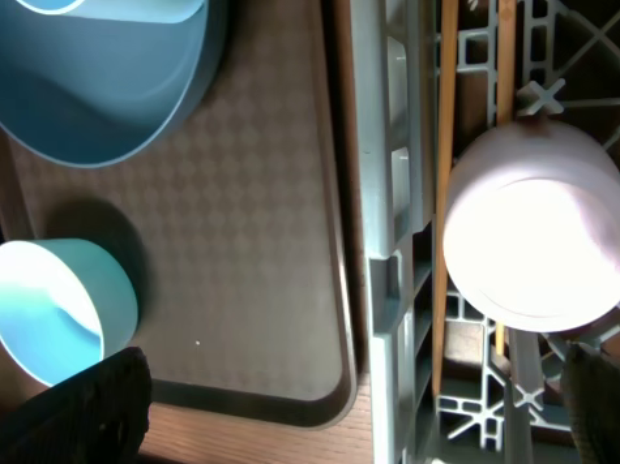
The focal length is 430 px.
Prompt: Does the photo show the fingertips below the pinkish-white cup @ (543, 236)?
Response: yes

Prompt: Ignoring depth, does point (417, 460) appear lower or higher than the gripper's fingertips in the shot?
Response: lower

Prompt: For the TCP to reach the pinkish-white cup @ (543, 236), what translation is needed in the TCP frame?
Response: right by 5.8 cm, then up by 1.7 cm, then forward by 4.0 cm

